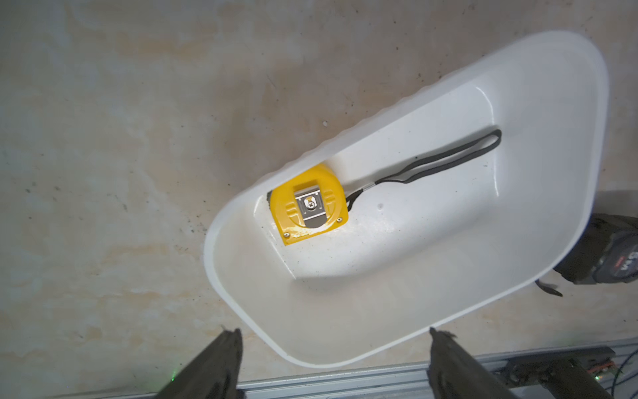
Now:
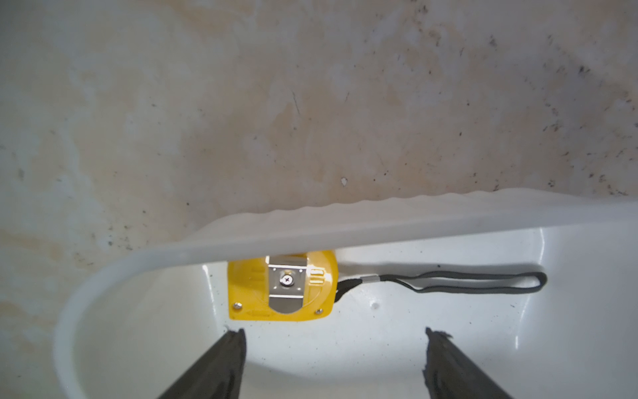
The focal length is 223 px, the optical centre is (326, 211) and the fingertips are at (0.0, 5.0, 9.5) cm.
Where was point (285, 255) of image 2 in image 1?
[302, 186]
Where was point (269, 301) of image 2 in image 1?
[305, 223]
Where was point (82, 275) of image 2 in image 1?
[185, 258]
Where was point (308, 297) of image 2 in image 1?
[328, 211]
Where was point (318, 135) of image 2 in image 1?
[295, 97]
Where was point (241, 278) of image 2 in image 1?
[282, 214]
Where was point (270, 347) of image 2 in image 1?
[319, 262]
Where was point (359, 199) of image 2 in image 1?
[339, 131]
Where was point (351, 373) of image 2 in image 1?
[380, 260]
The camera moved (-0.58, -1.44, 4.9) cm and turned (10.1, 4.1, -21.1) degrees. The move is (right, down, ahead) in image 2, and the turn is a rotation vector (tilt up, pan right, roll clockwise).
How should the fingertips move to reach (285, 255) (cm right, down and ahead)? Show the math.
Match in image 1: (302, 186)
Lens distortion: small, but non-square pixels can throw off triangulation
Estimated depth ≈ 10.4 cm
Right of the camera ≈ -1.9 cm
Down from the camera ≈ 1.9 cm
From the fingertips = (right, down, depth) − fingertips = (-1.9, 1.9, 10.4) − (0.0, 5.0, 9.5) = (-1.9, -3.1, 0.9) cm
Between the fingers? no
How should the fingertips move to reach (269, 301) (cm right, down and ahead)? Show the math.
Match in image 1: (305, 223)
Lens distortion: small, but non-square pixels can throw off triangulation
Estimated depth ≈ 11.2 cm
Right of the camera ≈ -2.9 cm
Down from the camera ≈ 4.2 cm
From the fingertips = (right, down, depth) − fingertips = (-2.9, 4.2, 11.2) − (0.0, 5.0, 9.5) = (-2.9, -0.8, 1.7) cm
Between the fingers? no
